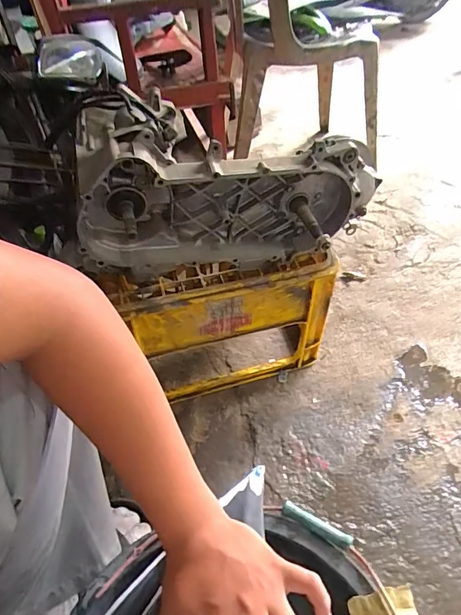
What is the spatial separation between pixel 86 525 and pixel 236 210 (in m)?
0.476

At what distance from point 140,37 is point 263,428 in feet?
4.493

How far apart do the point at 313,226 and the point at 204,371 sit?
41.9 cm

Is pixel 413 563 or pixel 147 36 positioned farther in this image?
pixel 147 36

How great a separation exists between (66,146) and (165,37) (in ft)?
3.780

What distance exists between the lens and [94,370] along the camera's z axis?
321 millimetres

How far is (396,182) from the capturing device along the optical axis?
1440 mm

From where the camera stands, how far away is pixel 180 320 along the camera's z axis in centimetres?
70.0

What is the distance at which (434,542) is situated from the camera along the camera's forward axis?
2.159 feet

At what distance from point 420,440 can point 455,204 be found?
86.3 centimetres

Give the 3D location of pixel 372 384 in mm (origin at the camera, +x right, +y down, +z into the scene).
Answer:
(293, 159, 868)

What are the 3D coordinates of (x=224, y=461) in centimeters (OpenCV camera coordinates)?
(-1.1, 27.6, 75.7)

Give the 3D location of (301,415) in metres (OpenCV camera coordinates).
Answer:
(0.138, 0.209, 0.817)

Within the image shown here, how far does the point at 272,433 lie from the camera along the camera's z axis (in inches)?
31.11

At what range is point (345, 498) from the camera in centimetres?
70.5

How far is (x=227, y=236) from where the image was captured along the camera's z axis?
69.2 centimetres

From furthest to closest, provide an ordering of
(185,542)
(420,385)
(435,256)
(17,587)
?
(435,256) > (420,385) > (17,587) > (185,542)

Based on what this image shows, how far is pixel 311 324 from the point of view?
79.9cm

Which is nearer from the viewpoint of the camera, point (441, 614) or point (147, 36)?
point (441, 614)

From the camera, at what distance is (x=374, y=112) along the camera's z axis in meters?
1.266

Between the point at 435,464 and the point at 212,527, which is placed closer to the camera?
the point at 212,527

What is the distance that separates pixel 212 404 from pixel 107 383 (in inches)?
20.80

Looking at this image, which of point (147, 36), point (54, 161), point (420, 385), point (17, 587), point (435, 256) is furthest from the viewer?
point (147, 36)
